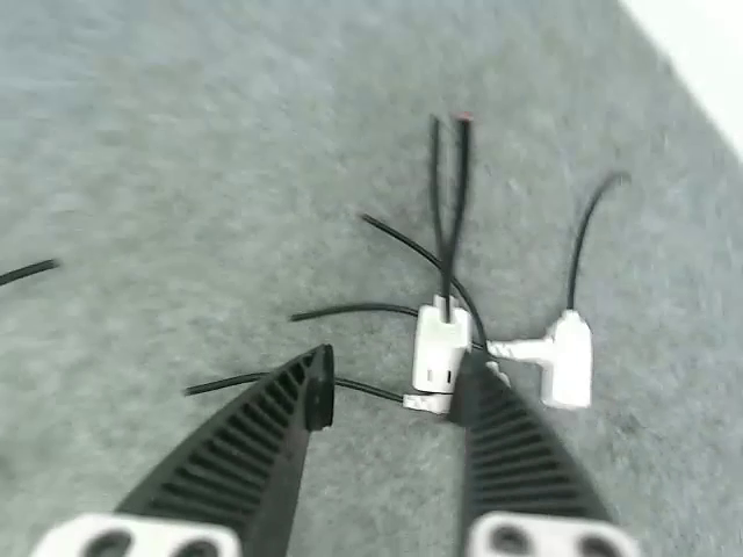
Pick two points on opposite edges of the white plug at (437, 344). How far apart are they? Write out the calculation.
Actual size ≈ 3.1 cm
Edges: (416, 342), (469, 348)
Apparent size = √((469 − 416)² + (348 − 342)²) = 53 px
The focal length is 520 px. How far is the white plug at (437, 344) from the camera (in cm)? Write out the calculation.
Depth = focal length × actual size ÷ apparent size = 520 × 3.1 ÷ 53 = 30.4 cm
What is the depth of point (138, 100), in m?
0.339
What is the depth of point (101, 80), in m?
0.339
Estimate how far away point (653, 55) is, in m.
0.398
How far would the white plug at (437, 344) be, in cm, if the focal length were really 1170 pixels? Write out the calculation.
Depth = focal length × actual size ÷ apparent size = 1170 × 3.1 ÷ 53 = 68.4 cm
